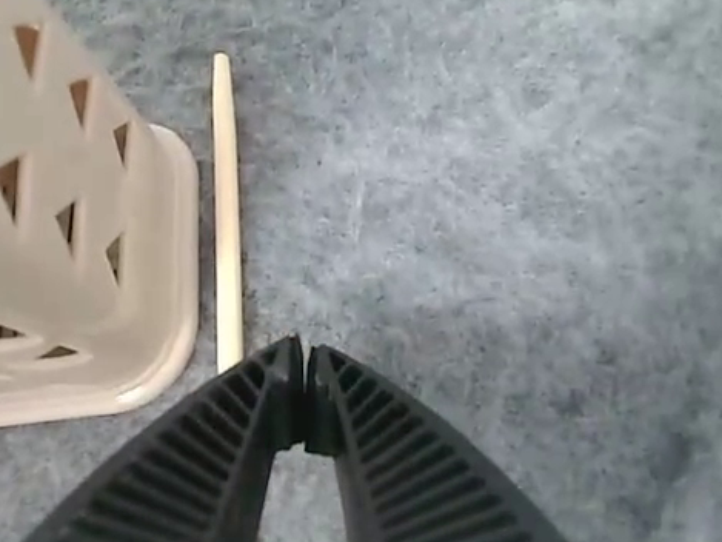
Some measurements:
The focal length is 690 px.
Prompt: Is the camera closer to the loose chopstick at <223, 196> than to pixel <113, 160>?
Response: no

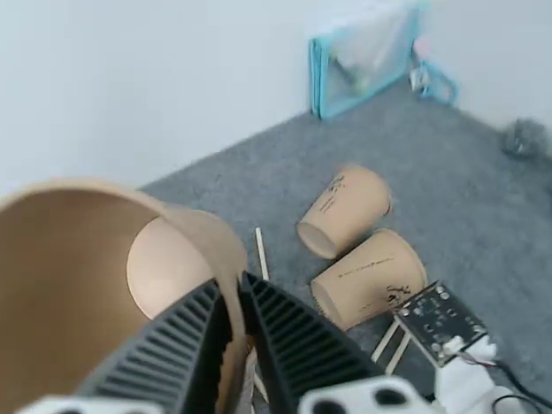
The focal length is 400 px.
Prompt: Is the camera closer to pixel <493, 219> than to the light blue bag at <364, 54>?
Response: yes

